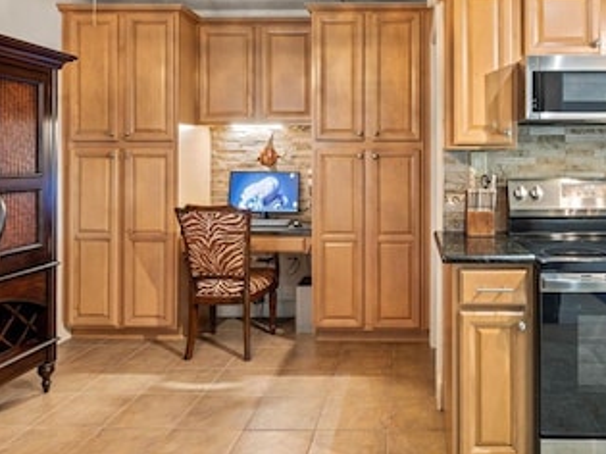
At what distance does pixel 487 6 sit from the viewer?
2.42m

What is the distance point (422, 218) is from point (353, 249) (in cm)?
53

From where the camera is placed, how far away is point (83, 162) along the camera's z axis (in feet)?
14.2

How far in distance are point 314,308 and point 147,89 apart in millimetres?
1935

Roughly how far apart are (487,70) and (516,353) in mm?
1228

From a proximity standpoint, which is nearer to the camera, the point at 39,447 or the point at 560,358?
the point at 560,358

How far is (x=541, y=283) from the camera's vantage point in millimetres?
2058

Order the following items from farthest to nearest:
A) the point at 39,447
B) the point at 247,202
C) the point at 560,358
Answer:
the point at 247,202
the point at 39,447
the point at 560,358

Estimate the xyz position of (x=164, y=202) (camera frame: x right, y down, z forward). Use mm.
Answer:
(-936, -189, 4250)

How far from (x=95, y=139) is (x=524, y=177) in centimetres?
299

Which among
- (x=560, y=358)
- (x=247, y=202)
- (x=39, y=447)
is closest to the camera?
(x=560, y=358)

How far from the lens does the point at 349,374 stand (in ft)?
11.7

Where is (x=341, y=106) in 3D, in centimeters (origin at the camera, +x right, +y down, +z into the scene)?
(28, -85, 400)

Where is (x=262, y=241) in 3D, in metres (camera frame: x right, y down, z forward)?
(-0.26, 0.09, 4.23)

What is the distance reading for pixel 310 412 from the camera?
3.07 meters

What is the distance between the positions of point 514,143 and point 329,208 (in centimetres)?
177

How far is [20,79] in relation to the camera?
3.17 meters

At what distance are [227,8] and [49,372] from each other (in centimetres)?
281

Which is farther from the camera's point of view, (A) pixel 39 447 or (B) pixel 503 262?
(A) pixel 39 447

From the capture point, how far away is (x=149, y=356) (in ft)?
13.4

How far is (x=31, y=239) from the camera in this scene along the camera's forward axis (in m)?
3.37

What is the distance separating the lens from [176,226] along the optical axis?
4277 mm

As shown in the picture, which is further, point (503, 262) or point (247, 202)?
point (247, 202)
